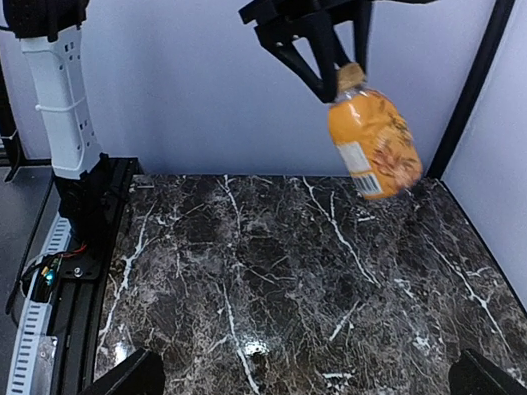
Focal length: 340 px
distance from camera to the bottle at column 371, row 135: 28.7 centimeters
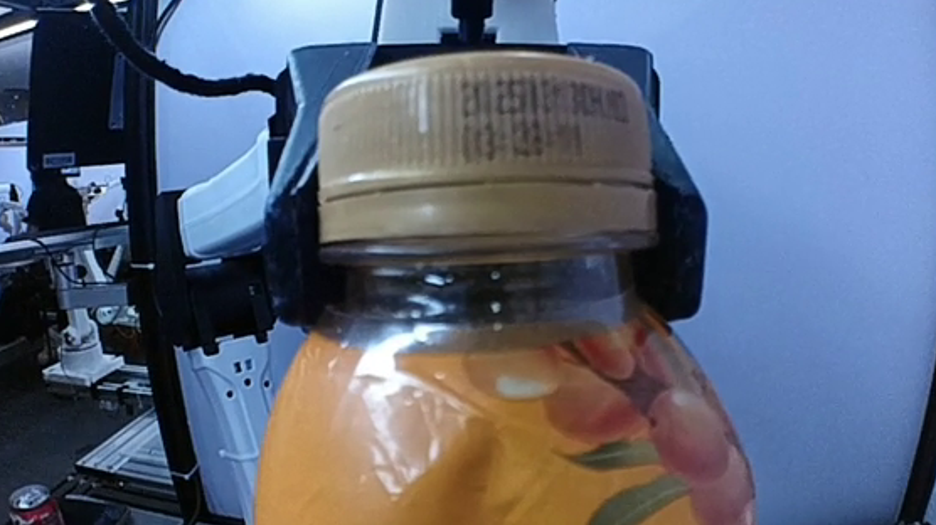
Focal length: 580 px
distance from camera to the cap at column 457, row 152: 5.8 centimeters
